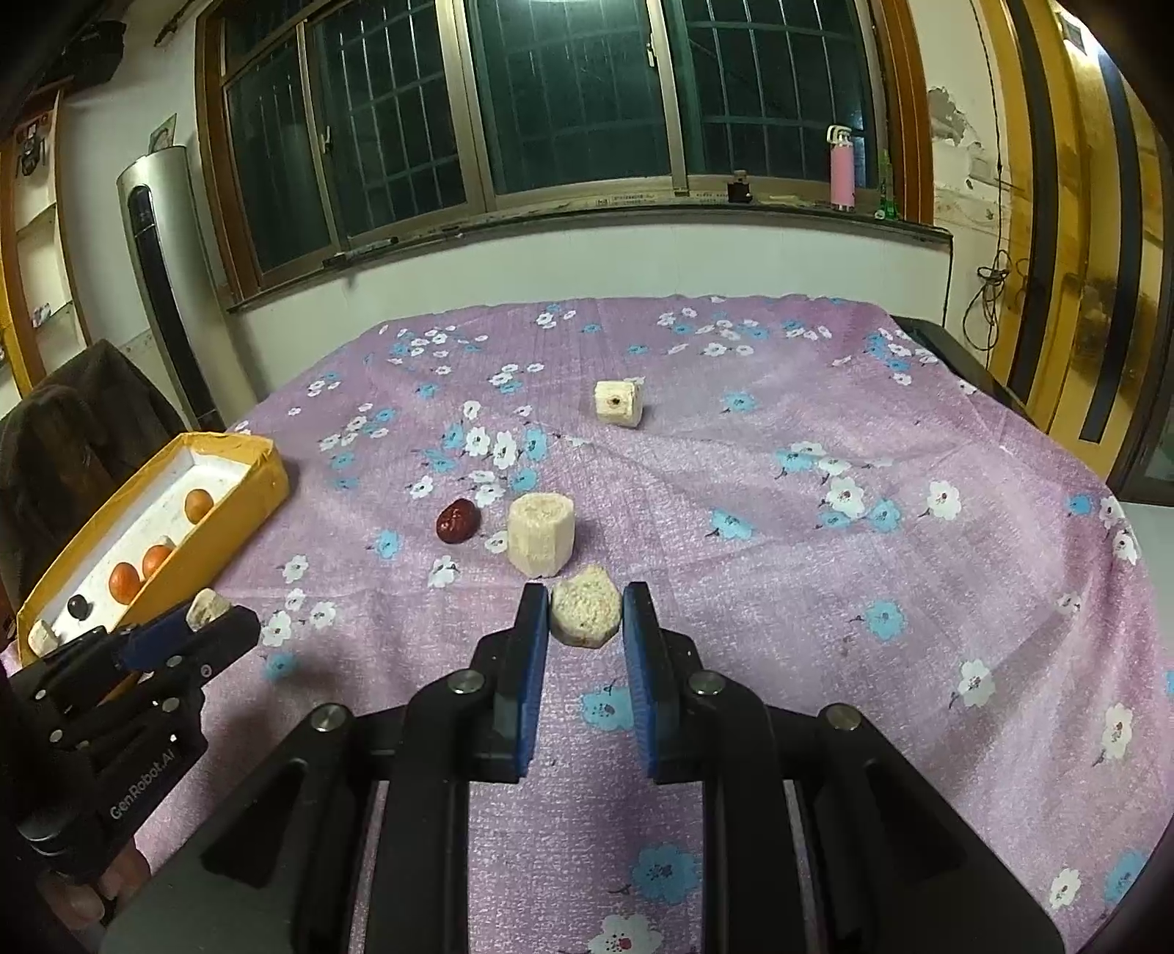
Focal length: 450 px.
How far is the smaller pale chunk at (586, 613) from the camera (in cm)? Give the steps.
Physical size ≈ 2.2 cm
Edges: (586, 567), (586, 648)
Apparent size = 648 - 567 = 81 px
Depth = focal length × physical size / apparent size = 450 × 2.2 / 81 = 12.2 cm
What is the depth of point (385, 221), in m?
1.373
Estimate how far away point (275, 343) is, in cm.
155.2
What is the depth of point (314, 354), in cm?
154.6
